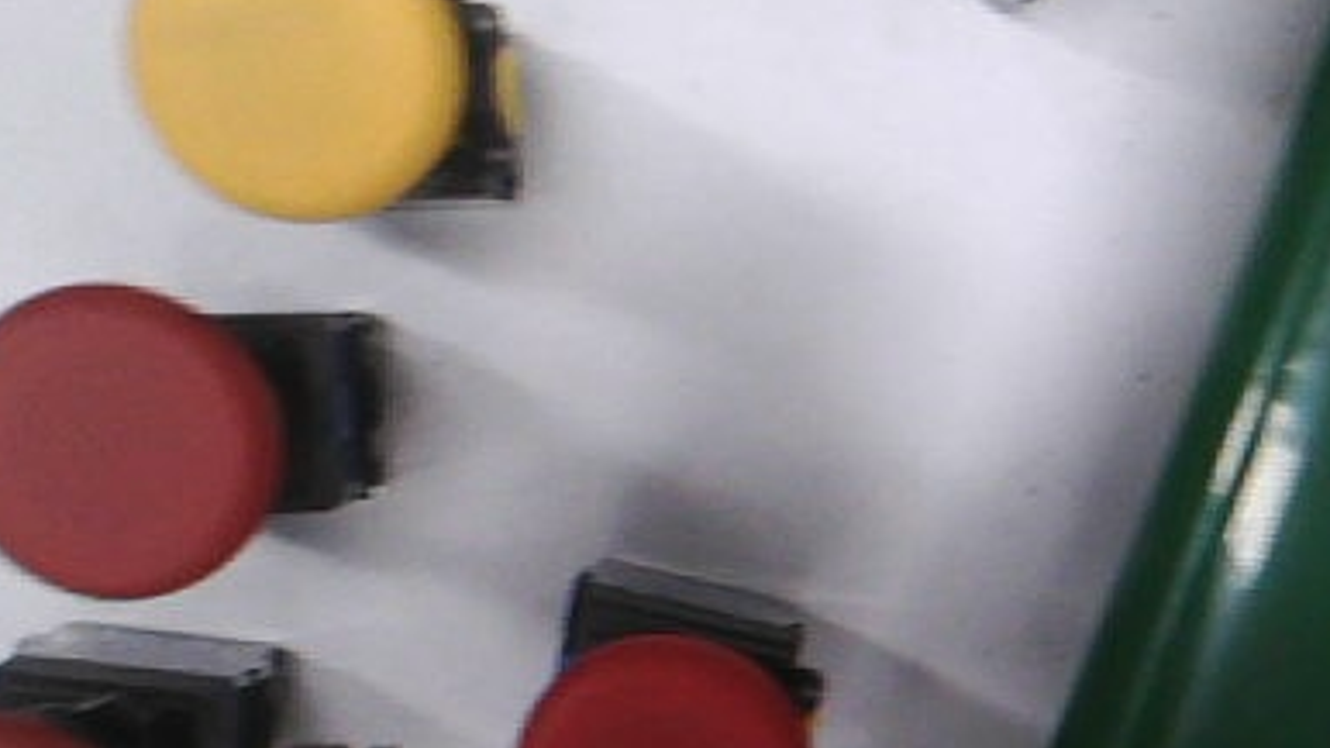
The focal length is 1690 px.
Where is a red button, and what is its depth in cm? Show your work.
Position in the image: (115, 429)
Edge pixels: (41, 572), (184, 309)
Apparent span = √((184 − 41)² + (572 − 309)²) = 299 px
Actual span ≈ 3.6 cm
Distance from the camera = focal length × actual span / apparent span = 1690 × 3.6 / 299 = 20.3 cm
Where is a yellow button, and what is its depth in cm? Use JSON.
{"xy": [298, 43], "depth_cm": 20.0}
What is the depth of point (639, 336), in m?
0.28
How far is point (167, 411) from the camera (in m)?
0.20
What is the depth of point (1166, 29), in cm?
28.5
